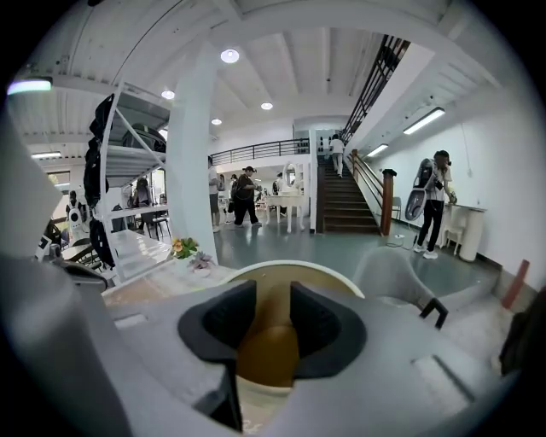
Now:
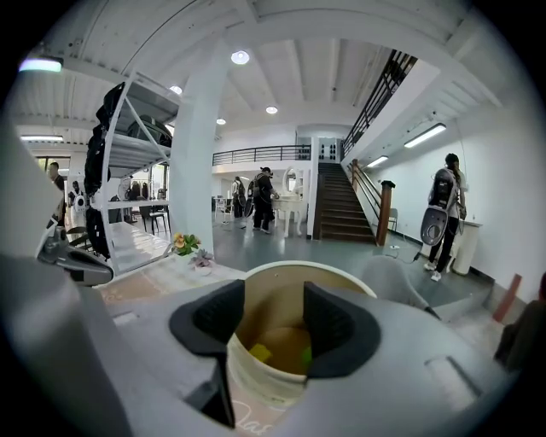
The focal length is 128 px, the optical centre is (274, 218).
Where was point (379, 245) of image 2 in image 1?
[383, 235]
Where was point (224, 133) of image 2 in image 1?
[221, 133]
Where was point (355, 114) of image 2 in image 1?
[351, 104]
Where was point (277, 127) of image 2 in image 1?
[274, 123]
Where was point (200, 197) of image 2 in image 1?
[197, 200]
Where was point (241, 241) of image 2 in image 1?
[244, 240]
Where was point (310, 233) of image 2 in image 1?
[313, 227]
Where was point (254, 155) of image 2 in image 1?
[253, 153]
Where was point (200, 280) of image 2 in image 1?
[200, 282]
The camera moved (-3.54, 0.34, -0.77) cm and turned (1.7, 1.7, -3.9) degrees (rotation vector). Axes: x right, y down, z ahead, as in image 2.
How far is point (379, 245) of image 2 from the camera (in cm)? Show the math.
In image 1: (383, 235)
Lens distortion: too large to triangulate
Depth ≈ 213.0 cm
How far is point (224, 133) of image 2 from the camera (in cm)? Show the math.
In image 1: (221, 133)
Lens distortion: too large to triangulate
Depth ≈ 597.1 cm
